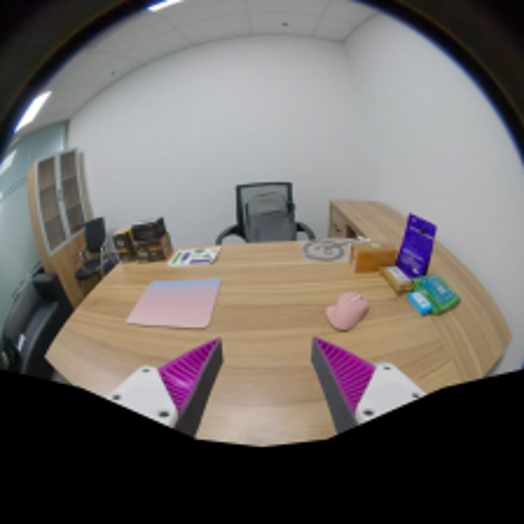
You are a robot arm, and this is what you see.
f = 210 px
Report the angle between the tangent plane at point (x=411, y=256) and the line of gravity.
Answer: around 14°
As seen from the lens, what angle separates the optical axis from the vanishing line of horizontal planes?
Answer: around 29°
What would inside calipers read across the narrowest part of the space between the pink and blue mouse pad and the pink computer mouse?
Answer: around 28 cm
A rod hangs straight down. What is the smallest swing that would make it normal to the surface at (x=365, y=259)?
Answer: around 87°
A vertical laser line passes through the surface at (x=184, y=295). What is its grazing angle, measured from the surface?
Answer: around 88°
